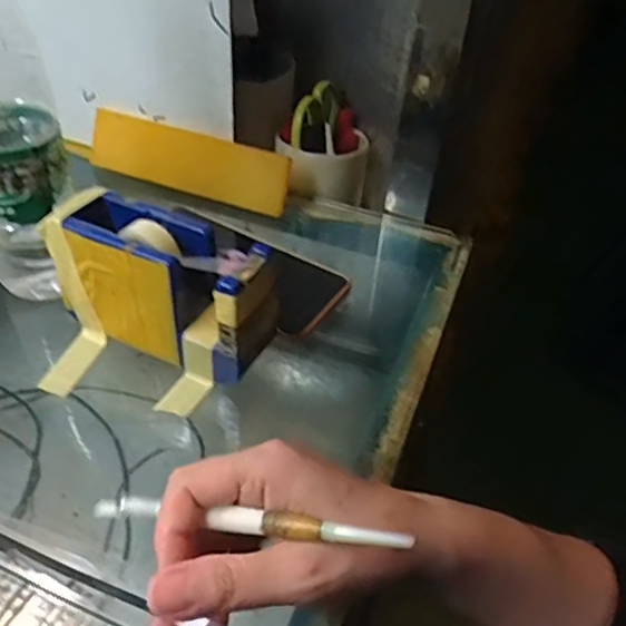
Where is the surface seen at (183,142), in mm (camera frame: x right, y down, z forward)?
(-113, -150, 547)

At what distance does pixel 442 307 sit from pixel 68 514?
0.340 metres

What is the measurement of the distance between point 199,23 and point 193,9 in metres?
0.011

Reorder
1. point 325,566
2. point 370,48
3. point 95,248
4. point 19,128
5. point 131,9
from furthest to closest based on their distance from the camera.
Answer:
point 370,48
point 131,9
point 19,128
point 95,248
point 325,566

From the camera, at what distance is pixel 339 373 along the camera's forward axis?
2.040 ft

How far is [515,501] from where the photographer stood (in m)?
1.105

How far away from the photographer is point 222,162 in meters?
0.534

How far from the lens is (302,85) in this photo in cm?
60.7

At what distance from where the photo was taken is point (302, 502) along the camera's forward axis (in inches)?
10.07

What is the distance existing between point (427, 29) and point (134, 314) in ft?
0.960

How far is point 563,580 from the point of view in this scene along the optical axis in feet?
0.961

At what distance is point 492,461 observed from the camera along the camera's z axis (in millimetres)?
1087

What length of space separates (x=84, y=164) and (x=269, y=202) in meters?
0.189

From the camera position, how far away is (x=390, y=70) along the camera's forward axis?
1.808 feet

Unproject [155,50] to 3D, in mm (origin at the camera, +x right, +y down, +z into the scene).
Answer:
(-130, -216, 516)

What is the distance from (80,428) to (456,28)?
1.475ft

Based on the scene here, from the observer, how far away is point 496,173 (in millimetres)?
630

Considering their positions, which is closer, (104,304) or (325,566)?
(325,566)

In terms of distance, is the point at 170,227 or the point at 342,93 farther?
the point at 342,93

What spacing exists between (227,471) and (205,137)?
0.355m

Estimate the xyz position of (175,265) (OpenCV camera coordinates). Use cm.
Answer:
(-7.6, -2.6, 34.7)

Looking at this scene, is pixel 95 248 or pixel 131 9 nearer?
pixel 95 248

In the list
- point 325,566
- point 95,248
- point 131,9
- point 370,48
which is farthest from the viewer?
point 370,48
